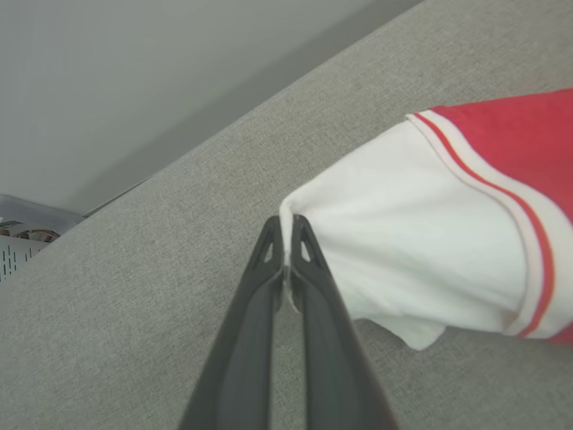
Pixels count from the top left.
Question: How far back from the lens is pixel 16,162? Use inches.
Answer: 14.1 in.

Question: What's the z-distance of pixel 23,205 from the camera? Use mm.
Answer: 426 mm.

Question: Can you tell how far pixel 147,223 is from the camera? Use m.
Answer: 0.207 m.

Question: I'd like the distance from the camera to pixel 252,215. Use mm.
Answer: 189 mm.

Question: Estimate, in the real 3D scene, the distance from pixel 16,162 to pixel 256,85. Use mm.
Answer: 347 mm.

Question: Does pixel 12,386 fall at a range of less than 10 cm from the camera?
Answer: No.

